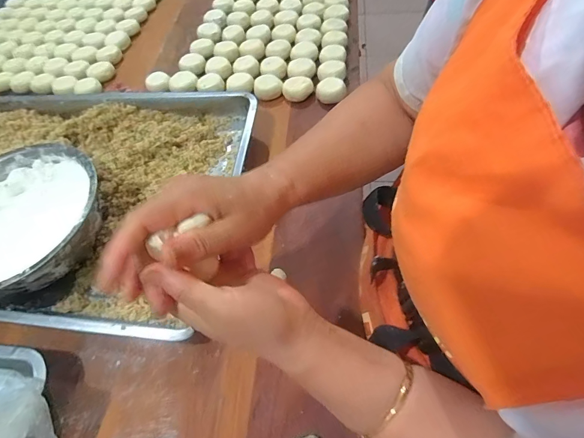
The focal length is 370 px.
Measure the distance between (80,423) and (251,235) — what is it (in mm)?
303

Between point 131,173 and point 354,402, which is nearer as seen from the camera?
point 354,402

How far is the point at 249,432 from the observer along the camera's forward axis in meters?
0.37

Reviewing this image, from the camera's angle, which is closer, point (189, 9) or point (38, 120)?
point (38, 120)

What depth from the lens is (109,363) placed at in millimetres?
424

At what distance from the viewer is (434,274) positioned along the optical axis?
209 mm

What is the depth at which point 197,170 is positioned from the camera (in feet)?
1.84

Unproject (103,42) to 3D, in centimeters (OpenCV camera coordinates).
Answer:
(-41.0, -38.5, 79.5)

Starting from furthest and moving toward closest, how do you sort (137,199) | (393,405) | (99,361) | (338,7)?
(338,7)
(137,199)
(99,361)
(393,405)

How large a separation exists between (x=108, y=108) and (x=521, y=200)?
64.1cm

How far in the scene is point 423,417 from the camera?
25.6cm

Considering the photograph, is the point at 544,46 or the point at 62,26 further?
the point at 62,26

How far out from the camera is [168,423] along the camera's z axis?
381 millimetres

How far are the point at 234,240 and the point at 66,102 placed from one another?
1.845 ft

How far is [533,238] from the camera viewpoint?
0.15 metres

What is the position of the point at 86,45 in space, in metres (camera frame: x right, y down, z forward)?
(-0.445, -0.376, 0.789)

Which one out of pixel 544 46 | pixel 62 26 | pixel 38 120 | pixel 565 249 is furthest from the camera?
pixel 62 26

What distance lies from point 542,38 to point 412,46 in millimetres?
179

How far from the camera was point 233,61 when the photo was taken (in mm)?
711

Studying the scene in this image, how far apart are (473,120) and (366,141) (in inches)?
6.95

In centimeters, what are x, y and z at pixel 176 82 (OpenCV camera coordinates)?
(-21.6, -25.5, 68.1)

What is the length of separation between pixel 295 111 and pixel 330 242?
270 mm

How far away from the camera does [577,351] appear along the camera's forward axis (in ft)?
0.46
